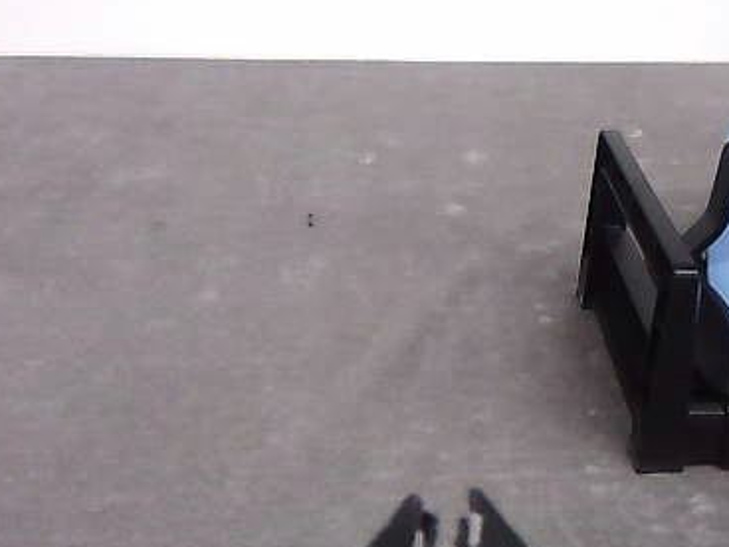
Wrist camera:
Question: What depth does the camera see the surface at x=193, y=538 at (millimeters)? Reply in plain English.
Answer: The z-distance from the camera to the surface at x=193, y=538 is 282 millimeters.

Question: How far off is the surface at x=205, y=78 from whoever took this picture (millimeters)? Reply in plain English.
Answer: The estimated depth of the surface at x=205, y=78 from the camera is 679 millimeters.

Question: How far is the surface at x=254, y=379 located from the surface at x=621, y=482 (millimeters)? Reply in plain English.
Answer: The 3D distance between the surface at x=254, y=379 and the surface at x=621, y=482 comes to 144 millimeters.

